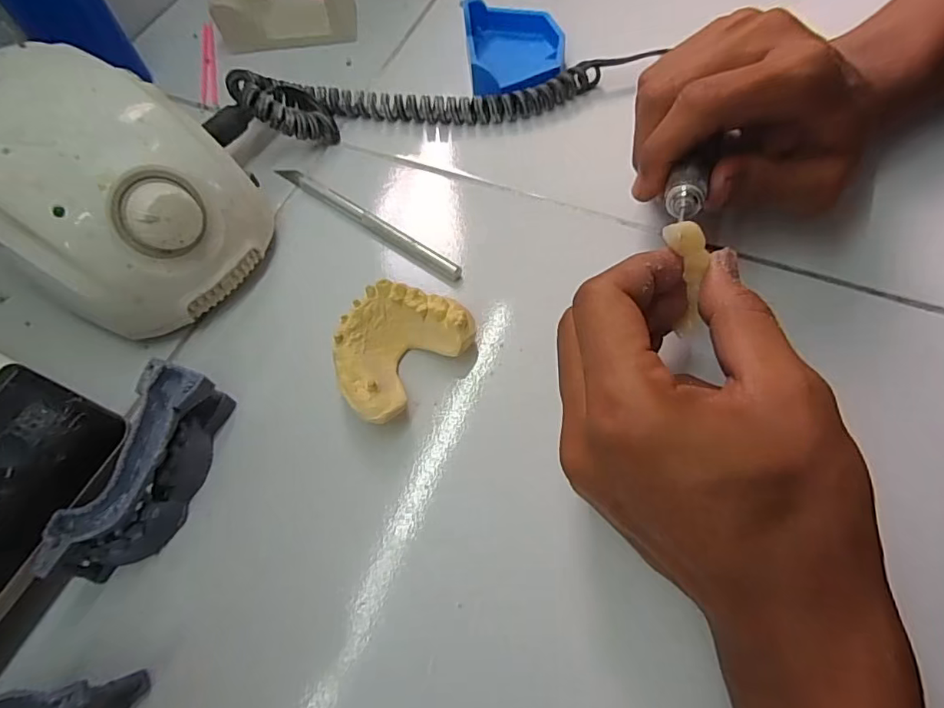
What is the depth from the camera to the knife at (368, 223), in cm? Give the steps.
Opposite edges: (282, 169), (461, 279)
Real size across the view: about 11.8 cm
Size in pixels = sqrt((461 - 282)^2 + (279 - 169)^2) = 210 px
Focal length: about 520 px
Distance from the camera = focal length * real size / size in pixels = 520 * 11.8 / 210 = 29.2 cm
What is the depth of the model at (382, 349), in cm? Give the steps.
Opposite edges: (348, 405), (458, 302)
Real size across the view: about 7.1 cm
Size in pixels = sqrt((458 - 348)^2 + (405 - 302)^2) = 151 px
Distance from the camera = focal length * real size / size in pixels = 520 * 7.1 / 151 = 24.5 cm
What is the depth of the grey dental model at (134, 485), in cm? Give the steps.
Opposite edges: (206, 376), (80, 577)
Real size across the view: about 9.9 cm
Size in pixels = sqrt((206 - 80)^2 + (577 - 376)^2) = 237 px
Distance from the camera = focal length * real size / size in pixels = 520 * 9.9 / 237 = 21.7 cm
